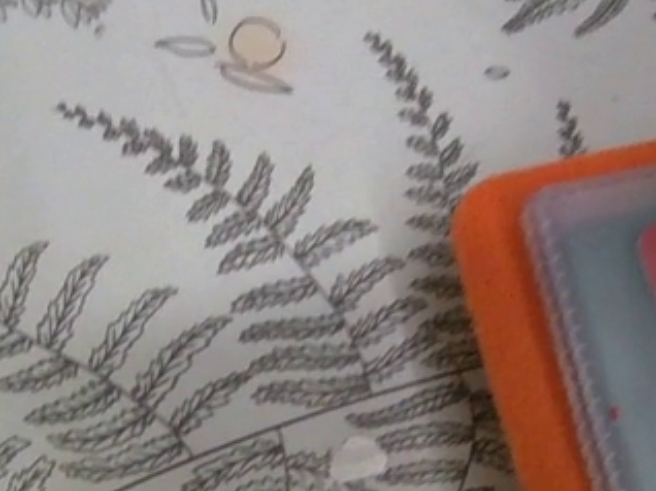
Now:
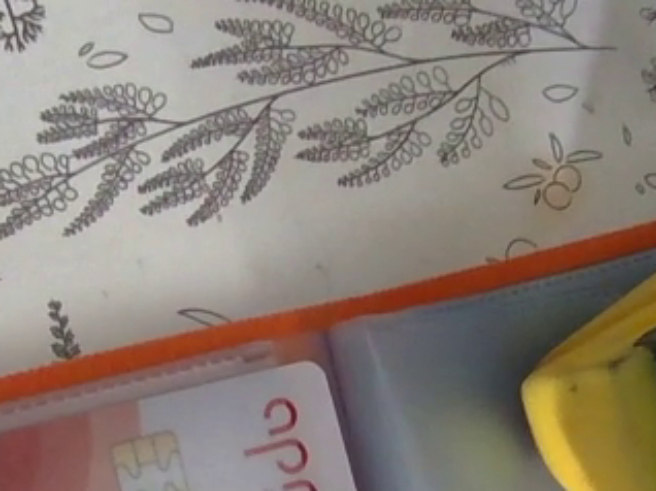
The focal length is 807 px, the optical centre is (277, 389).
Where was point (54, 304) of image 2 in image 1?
[563, 105]
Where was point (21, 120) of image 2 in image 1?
out of view
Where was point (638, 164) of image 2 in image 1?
out of view
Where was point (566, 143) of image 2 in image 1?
out of view
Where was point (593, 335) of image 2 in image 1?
out of view
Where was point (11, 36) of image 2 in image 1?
out of view
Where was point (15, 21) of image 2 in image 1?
out of view
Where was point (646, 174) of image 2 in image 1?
out of view
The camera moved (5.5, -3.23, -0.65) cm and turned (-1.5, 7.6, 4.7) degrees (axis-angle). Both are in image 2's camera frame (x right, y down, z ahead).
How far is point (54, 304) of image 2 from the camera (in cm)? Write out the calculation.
In image 1: (563, 105)
Lens distortion: small
Corrected for the turn = (563, 105) rotated by (1.5, -7.6, -4.7) degrees = (425, 74)
Shift in x = 425 − 54 = 371 px
Pixels from centre = 425 − 277 = 148 px
Depth = (focal length × move right − pixels from centre × move ahead) / shift = (807 × 5.5 − 148 × (-0.65)) / 371 = (4438.5 − (-96.2)) / 371 = 4534.7 / 371 = 12.2 cm
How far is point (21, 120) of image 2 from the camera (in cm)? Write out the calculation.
In image 1: out of view, so can't triangulate
Estimated depth ≈ 12.3 cm
